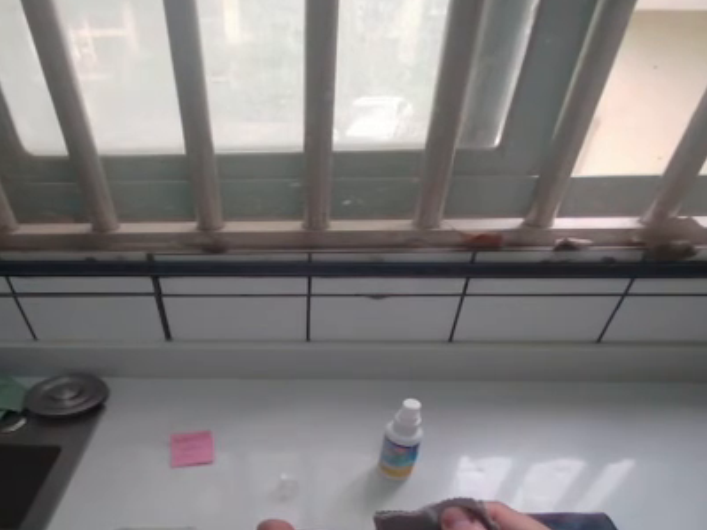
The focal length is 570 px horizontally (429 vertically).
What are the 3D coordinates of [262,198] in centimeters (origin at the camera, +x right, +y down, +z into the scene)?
(-8.5, -7.9, 52.3)

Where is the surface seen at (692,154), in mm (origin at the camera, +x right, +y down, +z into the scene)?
(265, -113, 534)

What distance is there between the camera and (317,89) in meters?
0.470

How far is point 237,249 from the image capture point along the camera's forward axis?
536mm

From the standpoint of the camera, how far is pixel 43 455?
480 millimetres

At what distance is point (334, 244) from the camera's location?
0.537 meters

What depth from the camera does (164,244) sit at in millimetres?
530

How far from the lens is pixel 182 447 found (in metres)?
0.491

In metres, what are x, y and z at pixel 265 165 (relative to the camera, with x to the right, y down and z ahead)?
(-0.080, -0.114, 0.512)

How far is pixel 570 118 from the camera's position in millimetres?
505

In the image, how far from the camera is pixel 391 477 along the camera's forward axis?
473 mm

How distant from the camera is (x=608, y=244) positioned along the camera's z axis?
56.1 centimetres
